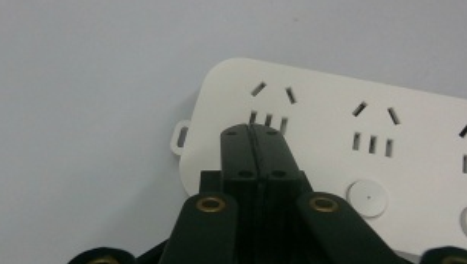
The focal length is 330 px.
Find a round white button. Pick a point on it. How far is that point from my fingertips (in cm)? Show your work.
Where the fingertips would meet: at (239, 154), depth ~ 10.8 cm
Round white button: at (366, 194), depth ~ 12.5 cm
Ahead = object depth - fingertip depth = 12.5 - 10.8 = 1.7 cm
Right of the fingertips ~ 4.9 cm
Down from the fingertips ~ 1.4 cm
Straight-line distance = sqrt(ahead**2 + right**2 + down**2) = sqrt(1.7**2 + 4.9**2 + 1.4**2) = 5.4 cm
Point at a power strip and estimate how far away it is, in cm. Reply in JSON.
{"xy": [434, 160], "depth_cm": 12.8}
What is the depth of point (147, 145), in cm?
16.8
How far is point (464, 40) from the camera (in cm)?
17.8
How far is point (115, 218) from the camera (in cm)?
15.7
